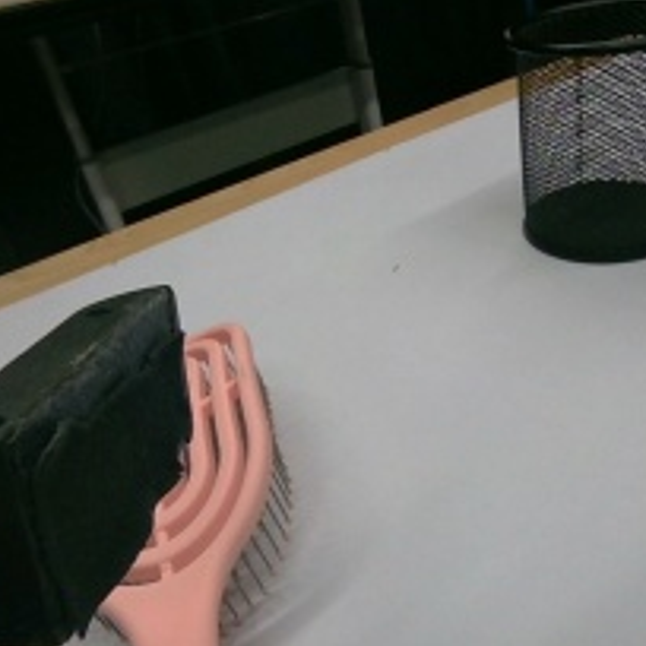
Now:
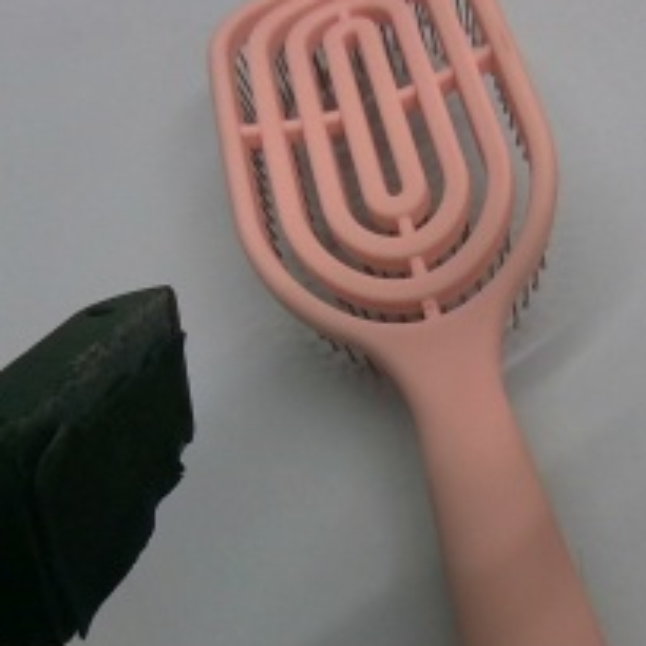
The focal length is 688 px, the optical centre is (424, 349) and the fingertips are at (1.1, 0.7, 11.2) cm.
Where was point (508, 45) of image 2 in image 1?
[246, 378]
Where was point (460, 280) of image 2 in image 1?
[191, 545]
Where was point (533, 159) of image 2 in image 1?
[248, 450]
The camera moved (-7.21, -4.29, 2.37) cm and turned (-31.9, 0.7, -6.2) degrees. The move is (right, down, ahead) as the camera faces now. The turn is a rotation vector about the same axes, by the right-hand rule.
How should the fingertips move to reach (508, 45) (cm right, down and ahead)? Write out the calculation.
In image 1: (246, 378)
Lens distortion: small
Without the rotation = (246, 378) rotated by (31.9, -0.7, 6.2) degrees = (229, -65)
Disparity in x = 229 - 508 = -279 px
Pixels from centre = 229 - 424 = -195 px
Depth = (focal length × move right - pixels from centre × move ahead) / disparity = (688 × (-7.21) - (-195) × 2.37) / (-279) = (-4960.48 - (-462.15)) / (-279) = -4498.33 / (-279) = 16.1 cm
Right of the camera = (x - centre x) × depth / focal length = (508 - 424) × 16.1 / 688 = 2.0 cm
Down from the camera = (y - centre y) × depth / focal length = (45 - 349) × 16.1 / 688 = -7.1 cm
Offset = (right, down, depth) - fingertips = (2.0, -7.1, 16.1) - (1.1, 0.7, 11.2) = (0.9, -7.8, 4.9) cm
If I closed now, would that point be between the fingertips? no
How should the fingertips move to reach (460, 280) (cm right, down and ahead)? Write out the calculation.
In image 1: (191, 545)
Lens distortion: small
Without the rotation = (191, 545) rotated by (31.9, -0.7, 6.2) degrees = (180, 125)
Disparity in x = 180 - 460 = -280 px
Pixels from centre = 180 - 424 = -244 px
Depth = (focal length × move right - pixels from centre × move ahead) / disparity = (688 × (-7.21) - (-244) × 2.37) / (-280) = (-4960.48 - (-578.28)) / (-280) = -4382.2 / (-280) = 15.7 cm
Right of the camera = (x - centre x) × depth / focal length = (460 - 424) × 15.7 / 688 = 0.8 cm
Down from the camera = (y - centre y) × depth / focal length = (280 - 349) × 15.7 / 688 = -1.6 cm
Offset = (right, down, depth) - fingertips = (0.8, -1.6, 15.7) - (1.1, 0.7, 11.2) = (-0.3, -2.3, 4.5) cm
If I closed now, would that point be between the fingertips? no
